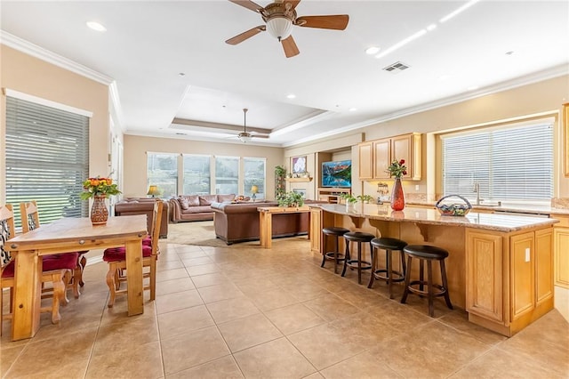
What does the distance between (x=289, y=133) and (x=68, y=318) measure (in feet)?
24.3

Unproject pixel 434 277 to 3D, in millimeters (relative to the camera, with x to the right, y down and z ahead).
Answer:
(1655, 968, 2994)

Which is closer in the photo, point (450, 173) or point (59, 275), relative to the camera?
point (59, 275)

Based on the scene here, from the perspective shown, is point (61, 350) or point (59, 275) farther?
point (59, 275)

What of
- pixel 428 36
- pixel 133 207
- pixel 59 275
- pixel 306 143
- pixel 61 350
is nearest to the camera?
pixel 61 350

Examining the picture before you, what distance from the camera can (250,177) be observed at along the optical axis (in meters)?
11.0

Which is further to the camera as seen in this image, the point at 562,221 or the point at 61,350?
the point at 562,221

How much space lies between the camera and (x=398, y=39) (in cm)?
313

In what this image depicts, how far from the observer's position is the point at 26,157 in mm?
3459

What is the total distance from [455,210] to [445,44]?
1.99 meters

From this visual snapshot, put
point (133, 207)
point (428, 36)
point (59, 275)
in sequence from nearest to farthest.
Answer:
point (59, 275)
point (428, 36)
point (133, 207)

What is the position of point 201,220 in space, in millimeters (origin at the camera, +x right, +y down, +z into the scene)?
(-2687, 991, 8758)

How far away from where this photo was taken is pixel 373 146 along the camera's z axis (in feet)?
21.7

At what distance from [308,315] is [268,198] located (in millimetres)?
8739

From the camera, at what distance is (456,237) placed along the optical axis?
2.76 meters

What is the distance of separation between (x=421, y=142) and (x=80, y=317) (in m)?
6.20

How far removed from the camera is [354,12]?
2666 mm

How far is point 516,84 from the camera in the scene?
427cm

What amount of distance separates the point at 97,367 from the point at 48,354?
479mm

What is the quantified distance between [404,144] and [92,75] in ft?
19.1

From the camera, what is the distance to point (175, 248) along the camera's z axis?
16.8 feet

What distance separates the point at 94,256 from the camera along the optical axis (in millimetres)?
4234

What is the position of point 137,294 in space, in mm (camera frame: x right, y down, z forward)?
(-1383, 982, 2547)
